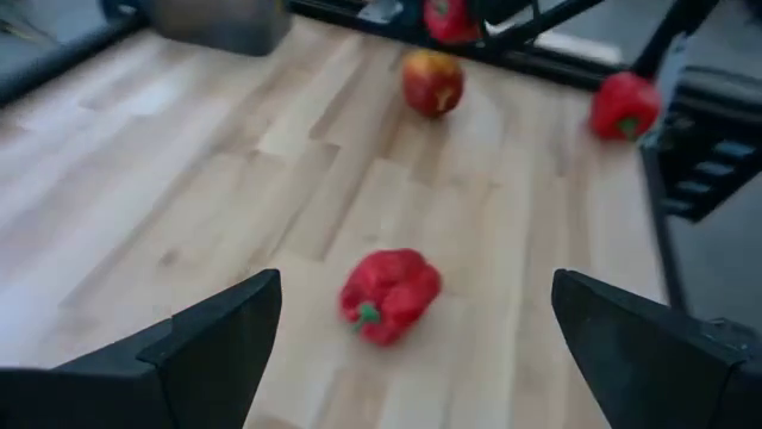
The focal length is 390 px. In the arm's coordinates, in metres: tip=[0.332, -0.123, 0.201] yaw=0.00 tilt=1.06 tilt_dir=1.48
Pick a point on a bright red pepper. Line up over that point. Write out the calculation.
Bright red pepper: at (454, 29)
Going straight down, the gripper lands: below the picture
Offset right in the picture: about 0.091 m
Offset up in the picture: about 0.419 m
Picture right, in the arm's axes = (cos(yaw), sin(yaw)) = (cos(0.00), sin(0.00)) = (1.000, 0.000)
Picture up, in the arm's axes = (-sin(yaw), cos(yaw)) = (0.000, 1.000)
Move = offset right * picture right + offset up * picture up = 0.091 * (1.000, 0.000) + 0.419 * (0.000, 1.000) = (0.091, 0.419) m
Target = tip + move = (0.332, -0.123) + (0.091, 0.419) = (0.423, 0.296) m
Length of the move = sqrt(0.091^2 + 0.419^2) = 0.429 m
Lined up before moving (within 0.02 m)? 0.429 >= 0.02, so no
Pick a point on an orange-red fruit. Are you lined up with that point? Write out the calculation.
Orange-red fruit: at (432, 72)
Going straight down, the gripper lands: below the picture
Offset right in the picture: about 0.069 m
Offset up in the picture: about 0.375 m
Picture right, in the arm's axes = (cos(yaw), sin(yaw)) = (cos(0.00), sin(0.00)) = (1.000, 0.000)
Picture up, in the arm's axes = (-sin(yaw), cos(yaw)) = (0.000, 1.000)
Move = offset right * picture right + offset up * picture up = 0.069 * (1.000, 0.000) + 0.375 * (0.000, 1.000) = (0.069, 0.375) m
Target = tip + move = (0.332, -0.123) + (0.069, 0.375) = (0.401, 0.252) m
Length of the move = sqrt(0.069^2 + 0.375^2) = 0.381 m
Lined up (within 0.02 m)? 0.381 >= 0.02, so no
